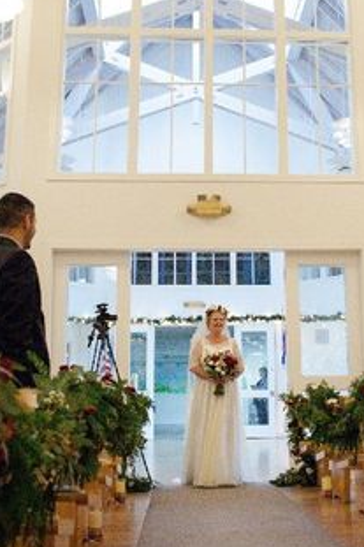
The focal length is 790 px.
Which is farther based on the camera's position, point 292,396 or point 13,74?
point 13,74

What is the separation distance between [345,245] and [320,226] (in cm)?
32

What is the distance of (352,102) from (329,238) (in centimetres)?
154

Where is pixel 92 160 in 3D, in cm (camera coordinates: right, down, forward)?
(-94, -118, 825)

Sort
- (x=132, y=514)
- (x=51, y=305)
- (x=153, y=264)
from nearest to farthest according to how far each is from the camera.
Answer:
(x=132, y=514) < (x=51, y=305) < (x=153, y=264)

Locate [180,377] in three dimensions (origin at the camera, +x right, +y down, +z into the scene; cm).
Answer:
(-2, 199, 1545)

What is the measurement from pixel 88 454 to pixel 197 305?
35.2 feet

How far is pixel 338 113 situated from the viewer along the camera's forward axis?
27.5 feet

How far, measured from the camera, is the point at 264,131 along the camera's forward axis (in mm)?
8349

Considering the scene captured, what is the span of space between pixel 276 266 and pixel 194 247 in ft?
24.7

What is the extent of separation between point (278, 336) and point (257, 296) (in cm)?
110

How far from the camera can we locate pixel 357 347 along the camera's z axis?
7979mm

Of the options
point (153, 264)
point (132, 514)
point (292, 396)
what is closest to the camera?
point (132, 514)

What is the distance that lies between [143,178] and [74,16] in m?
2.05

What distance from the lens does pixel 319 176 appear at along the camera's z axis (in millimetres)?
8197

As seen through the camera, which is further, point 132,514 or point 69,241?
point 69,241

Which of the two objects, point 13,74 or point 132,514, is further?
point 13,74

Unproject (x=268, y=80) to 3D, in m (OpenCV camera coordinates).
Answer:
(0.94, -2.12, 8.46)

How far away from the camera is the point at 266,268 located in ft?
50.2

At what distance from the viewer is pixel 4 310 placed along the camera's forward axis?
2798mm

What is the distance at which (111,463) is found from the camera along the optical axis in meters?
5.11

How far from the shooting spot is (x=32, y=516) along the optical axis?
2010 mm

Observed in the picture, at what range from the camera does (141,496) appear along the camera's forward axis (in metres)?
6.17
